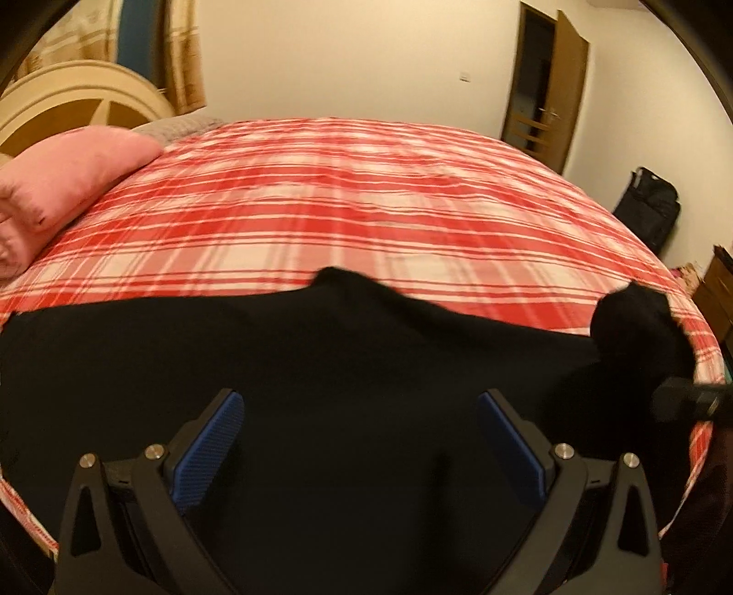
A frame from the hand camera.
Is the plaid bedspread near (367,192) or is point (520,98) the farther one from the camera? point (520,98)
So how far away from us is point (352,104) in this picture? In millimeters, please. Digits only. 1566
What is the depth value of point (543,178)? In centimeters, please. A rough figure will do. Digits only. 66
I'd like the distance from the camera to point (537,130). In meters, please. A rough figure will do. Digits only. 1.63
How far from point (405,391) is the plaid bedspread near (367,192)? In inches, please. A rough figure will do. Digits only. 12
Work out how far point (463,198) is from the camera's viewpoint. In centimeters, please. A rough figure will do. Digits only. 39
